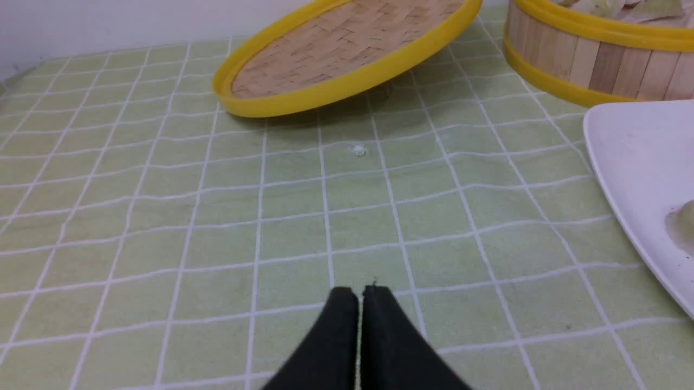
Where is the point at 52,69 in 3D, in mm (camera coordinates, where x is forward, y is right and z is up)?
(582, -351, 156)

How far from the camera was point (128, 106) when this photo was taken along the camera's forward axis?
1.621 feet

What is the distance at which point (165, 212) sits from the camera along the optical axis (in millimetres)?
361

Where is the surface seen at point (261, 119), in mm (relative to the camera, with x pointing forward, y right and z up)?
(447, -80, 74)

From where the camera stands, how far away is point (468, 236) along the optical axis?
316 millimetres

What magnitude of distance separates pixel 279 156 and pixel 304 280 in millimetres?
135

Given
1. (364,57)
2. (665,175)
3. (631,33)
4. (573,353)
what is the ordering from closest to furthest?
(573,353)
(665,175)
(631,33)
(364,57)

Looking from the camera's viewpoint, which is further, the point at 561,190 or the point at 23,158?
the point at 23,158

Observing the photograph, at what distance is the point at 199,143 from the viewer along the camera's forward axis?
16.86 inches

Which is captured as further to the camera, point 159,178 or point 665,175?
point 159,178

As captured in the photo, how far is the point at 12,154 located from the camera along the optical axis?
444mm

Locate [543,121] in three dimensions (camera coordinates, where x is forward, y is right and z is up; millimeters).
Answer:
(404, 159, 66)

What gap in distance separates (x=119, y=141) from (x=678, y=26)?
1.696 feet

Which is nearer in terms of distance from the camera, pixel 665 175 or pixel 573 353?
pixel 573 353

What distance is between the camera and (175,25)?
595 millimetres

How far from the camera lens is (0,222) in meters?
0.372

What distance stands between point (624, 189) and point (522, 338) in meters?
0.137

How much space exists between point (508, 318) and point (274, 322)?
5.17 inches

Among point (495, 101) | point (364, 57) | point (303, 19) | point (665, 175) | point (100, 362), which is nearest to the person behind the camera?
point (100, 362)

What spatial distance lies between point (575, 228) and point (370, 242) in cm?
13.1

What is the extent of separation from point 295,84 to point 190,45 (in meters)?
0.209

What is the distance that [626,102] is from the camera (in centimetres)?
39.5

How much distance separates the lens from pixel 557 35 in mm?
404
